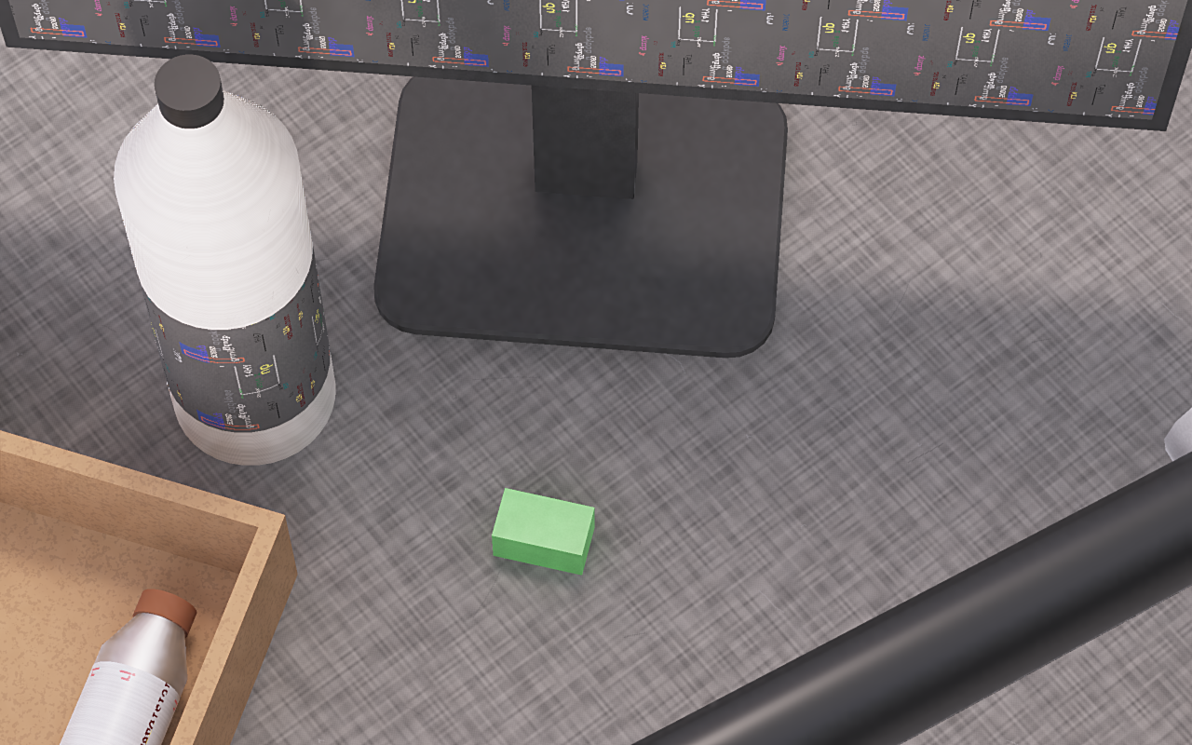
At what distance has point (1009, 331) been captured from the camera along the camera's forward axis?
5.600ft

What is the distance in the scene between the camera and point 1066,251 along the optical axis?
5.675ft

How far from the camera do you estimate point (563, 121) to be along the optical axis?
5.470ft

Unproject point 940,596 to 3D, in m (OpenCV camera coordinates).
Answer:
(0.115, 0.075, 1.047)

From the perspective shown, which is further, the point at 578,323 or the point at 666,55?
the point at 578,323

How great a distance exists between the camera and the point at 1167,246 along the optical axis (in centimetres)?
173.1

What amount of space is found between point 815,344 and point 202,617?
36.3 centimetres

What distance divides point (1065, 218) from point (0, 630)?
2.042 feet

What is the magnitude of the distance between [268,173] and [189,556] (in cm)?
26.6

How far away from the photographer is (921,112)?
1.61 m

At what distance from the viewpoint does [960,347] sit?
1.70 metres

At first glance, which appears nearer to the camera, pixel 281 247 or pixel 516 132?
pixel 281 247

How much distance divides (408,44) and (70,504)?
0.976ft

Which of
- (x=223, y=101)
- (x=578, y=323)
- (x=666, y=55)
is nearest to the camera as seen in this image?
(x=223, y=101)

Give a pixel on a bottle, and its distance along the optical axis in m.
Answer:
[226,267], 1.479 m

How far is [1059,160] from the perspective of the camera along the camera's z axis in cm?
175.7

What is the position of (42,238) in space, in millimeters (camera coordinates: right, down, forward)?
(-307, -74, 1734)

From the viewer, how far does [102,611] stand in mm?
1629
